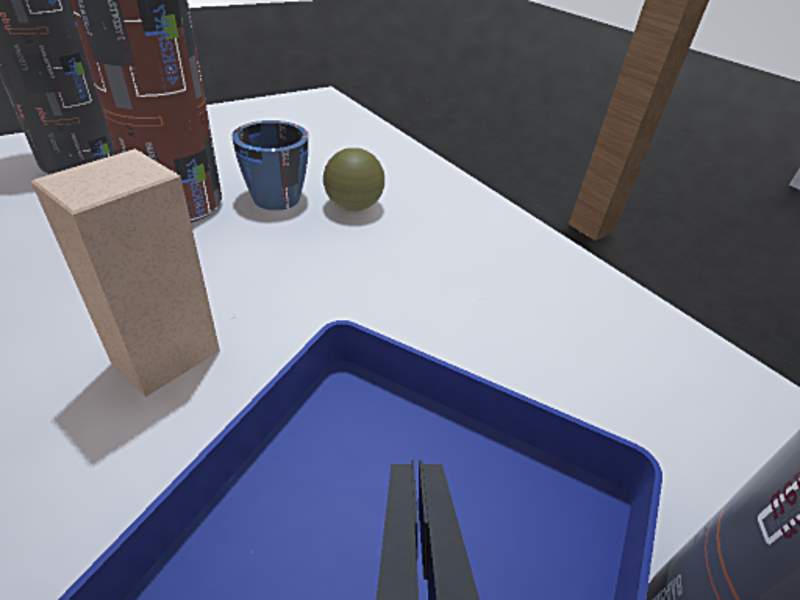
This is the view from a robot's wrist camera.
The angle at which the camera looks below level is 41 deg.
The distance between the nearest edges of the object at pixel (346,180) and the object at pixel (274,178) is 0.01 m.
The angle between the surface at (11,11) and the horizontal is 90 deg.
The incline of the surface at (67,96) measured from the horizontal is 90 deg.
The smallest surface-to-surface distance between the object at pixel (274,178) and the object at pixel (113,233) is 0.10 m.
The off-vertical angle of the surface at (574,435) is 0 deg.
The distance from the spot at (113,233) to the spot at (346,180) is 0.16 m.
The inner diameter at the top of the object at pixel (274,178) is 0.04 m.
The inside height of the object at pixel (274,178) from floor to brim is 0.04 m.
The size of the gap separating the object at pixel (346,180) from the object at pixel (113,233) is 0.12 m.
